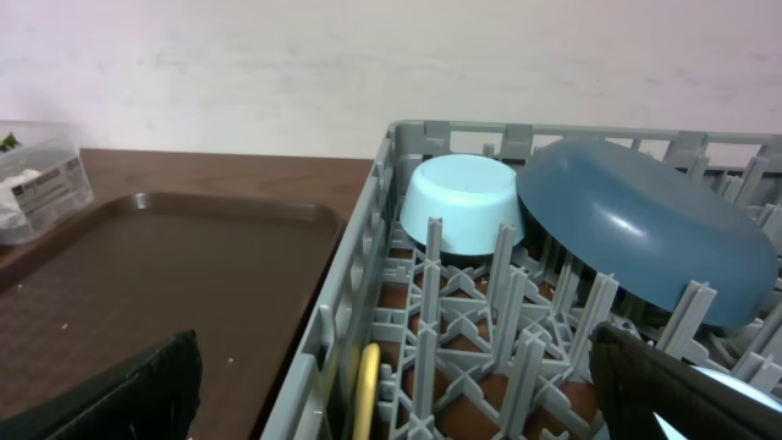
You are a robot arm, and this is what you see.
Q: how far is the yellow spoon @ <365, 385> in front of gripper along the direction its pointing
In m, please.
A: 0.107 meters
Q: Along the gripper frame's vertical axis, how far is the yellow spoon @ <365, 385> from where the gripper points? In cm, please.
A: 12.4 centimeters down
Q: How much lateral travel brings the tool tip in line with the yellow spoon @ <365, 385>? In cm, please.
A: 1.4 centimeters left
